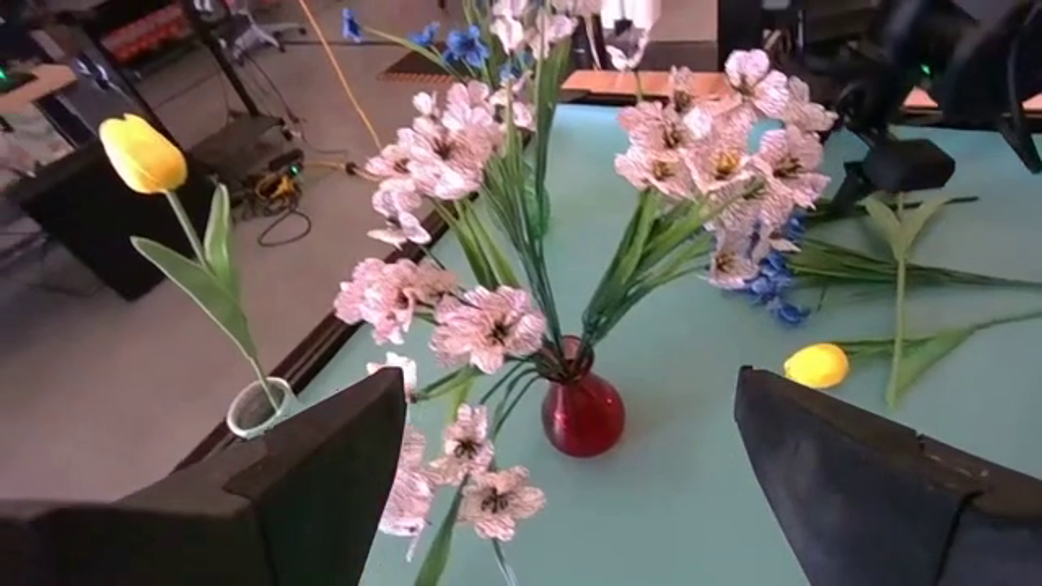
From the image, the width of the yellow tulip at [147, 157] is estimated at 3.4 centimetres.
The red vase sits 40.5 centimetres from the camera.
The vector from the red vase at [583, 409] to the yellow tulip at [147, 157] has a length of 33.1 centimetres.
